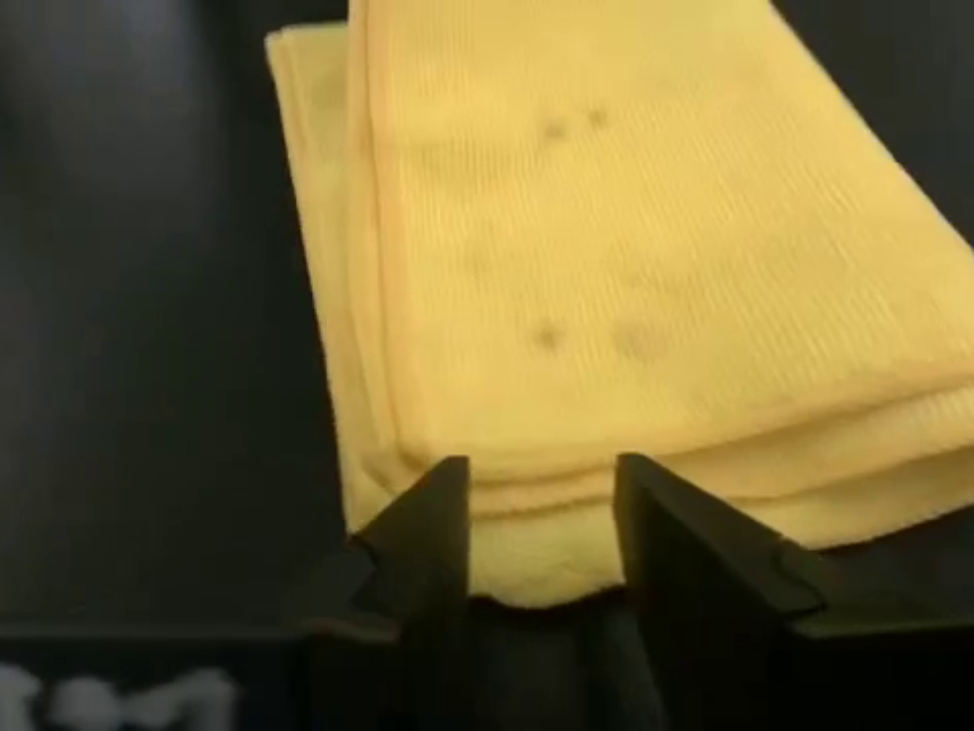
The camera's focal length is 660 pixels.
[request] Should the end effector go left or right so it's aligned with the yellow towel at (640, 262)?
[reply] I'm going with right.
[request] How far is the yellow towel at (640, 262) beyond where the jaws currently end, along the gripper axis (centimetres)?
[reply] The yellow towel at (640, 262) is 5.0 centimeters ahead.
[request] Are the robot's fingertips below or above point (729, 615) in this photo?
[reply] In the photo, the robot's fingertips are above point (729, 615).
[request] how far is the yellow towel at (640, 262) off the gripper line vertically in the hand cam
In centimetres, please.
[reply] About 2.6 centimeters up.
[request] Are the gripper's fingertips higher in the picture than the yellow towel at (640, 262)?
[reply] No.
